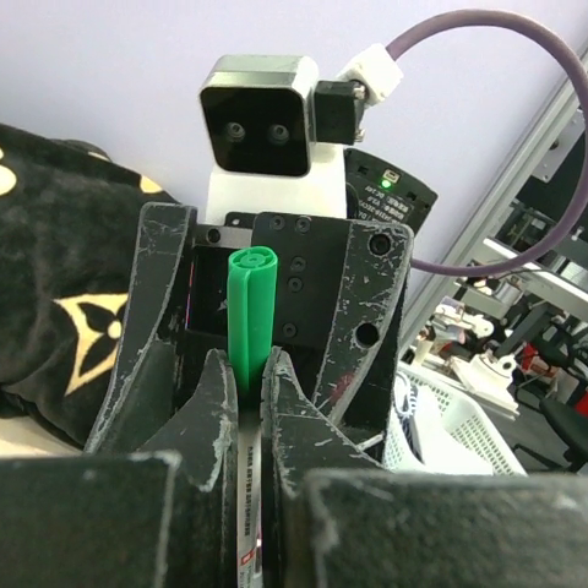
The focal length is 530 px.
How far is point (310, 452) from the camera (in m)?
0.082
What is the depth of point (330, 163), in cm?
21.8
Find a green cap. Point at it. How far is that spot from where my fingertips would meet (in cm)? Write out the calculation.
Where the fingertips would meet: pixel (252, 363), depth ≈ 14.9 cm
Green cap: pixel (251, 312), depth ≈ 13.2 cm
Ahead = object depth - fingertip depth = 13.2 - 14.9 = -1.7 cm
Right of the fingertips ≈ 0.0 cm
Down from the fingertips ≈ -1.5 cm
Distance = √(ahead² + right² + down²) = √((-1.7)² + 0.0² + (-1.5)²) = 2.3 cm
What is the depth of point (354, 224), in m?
0.189
